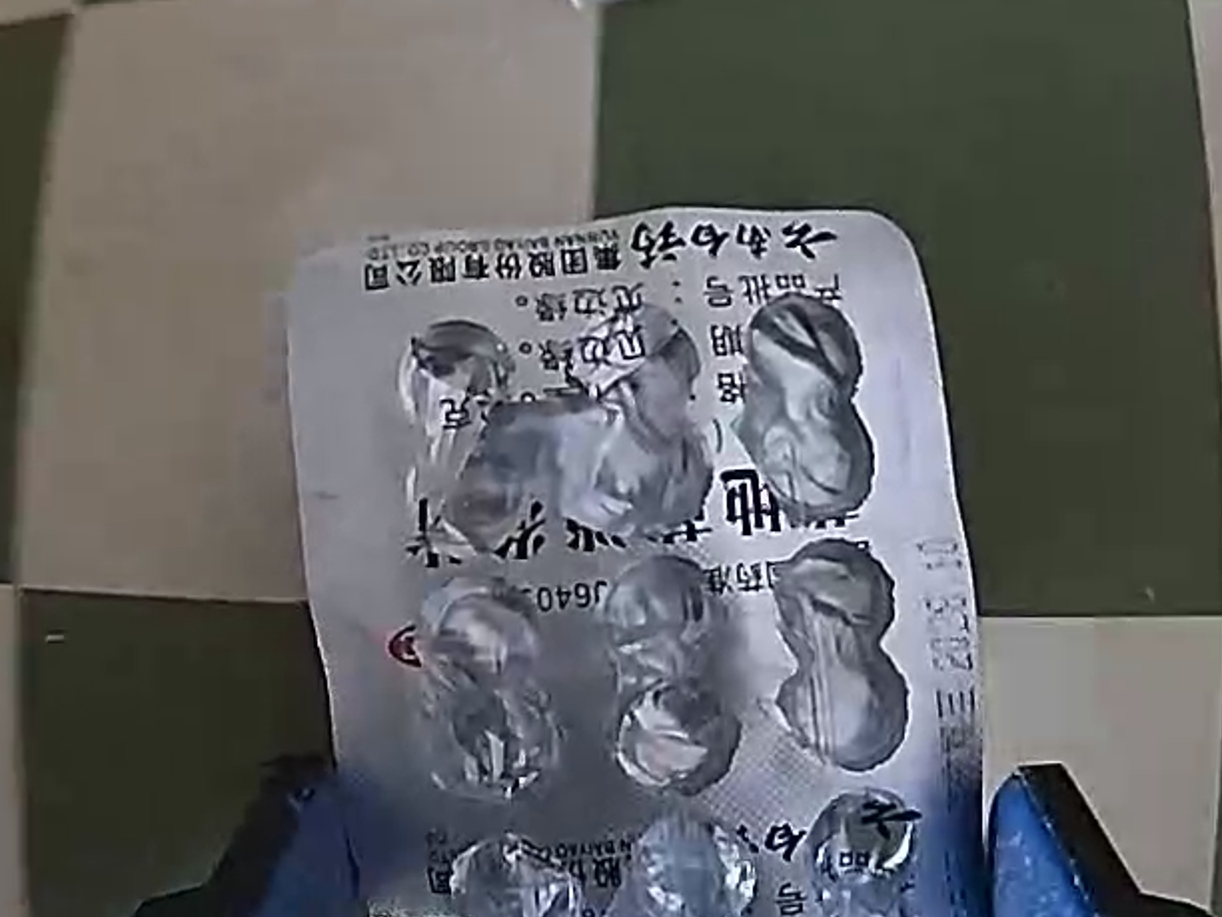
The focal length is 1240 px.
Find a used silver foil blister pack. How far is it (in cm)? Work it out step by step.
Location: (629, 484)
Endpoints: (342, 774), (976, 711)
Size in the image = sqrt((976 - 342)**2 + (774 - 711)**2) = 637 px
True size ~ 5.7 cm
Depth = focal length * true size / size in the image = 1240 * 5.7 / 637 = 11.1 cm
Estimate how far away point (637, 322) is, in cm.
11.2
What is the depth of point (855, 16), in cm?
11.5
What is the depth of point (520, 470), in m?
0.109
